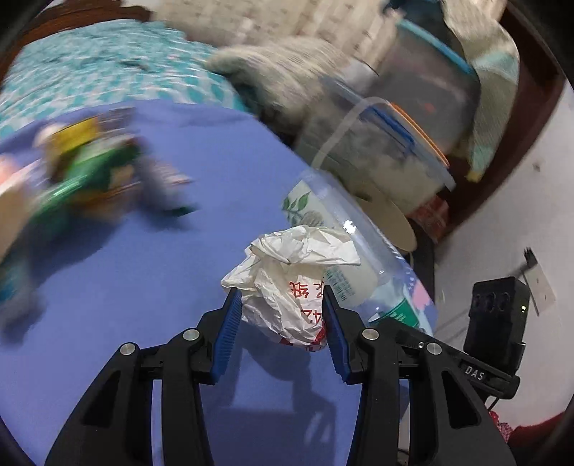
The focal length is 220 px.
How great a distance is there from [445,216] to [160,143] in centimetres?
141.9

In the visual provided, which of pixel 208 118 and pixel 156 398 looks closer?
pixel 156 398

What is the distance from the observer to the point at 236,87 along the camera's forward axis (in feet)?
1.92

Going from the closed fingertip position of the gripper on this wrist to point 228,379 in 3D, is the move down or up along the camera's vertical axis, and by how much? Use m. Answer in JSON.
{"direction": "down", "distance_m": 0.069}

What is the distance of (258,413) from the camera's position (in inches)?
5.05

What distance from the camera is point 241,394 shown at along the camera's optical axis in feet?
0.44

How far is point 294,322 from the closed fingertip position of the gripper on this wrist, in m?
0.03

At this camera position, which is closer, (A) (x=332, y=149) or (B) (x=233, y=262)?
(B) (x=233, y=262)

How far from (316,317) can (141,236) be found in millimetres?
174

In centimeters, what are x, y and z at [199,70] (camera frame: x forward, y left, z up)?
(52.3, 26.7, 55.7)

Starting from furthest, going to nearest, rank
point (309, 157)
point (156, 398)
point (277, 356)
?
point (309, 157), point (277, 356), point (156, 398)

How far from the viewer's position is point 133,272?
0.511 feet

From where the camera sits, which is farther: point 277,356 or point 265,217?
point 265,217

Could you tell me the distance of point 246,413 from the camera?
0.12 m

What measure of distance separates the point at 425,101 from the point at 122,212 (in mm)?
685

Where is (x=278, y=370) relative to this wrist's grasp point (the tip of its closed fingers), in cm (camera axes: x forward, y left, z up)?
(2.9, 0.2, -7.2)

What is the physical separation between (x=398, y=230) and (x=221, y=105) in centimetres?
58.6

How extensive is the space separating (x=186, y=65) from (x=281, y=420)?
0.93 metres

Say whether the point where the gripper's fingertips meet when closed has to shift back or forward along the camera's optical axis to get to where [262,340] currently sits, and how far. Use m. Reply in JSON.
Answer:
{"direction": "forward", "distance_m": 0.041}

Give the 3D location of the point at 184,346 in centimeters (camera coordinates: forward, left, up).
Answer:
(6.8, 3.5, -3.8)

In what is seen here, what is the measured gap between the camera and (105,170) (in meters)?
0.13

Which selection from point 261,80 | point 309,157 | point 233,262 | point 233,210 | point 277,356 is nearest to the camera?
point 277,356

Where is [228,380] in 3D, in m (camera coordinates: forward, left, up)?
(0.138, 0.040, -0.104)

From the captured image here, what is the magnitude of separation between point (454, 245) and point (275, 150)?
1.21m

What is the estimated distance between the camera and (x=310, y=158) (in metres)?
0.62

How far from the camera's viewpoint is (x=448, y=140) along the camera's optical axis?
1.440ft

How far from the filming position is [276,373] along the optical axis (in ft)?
0.51
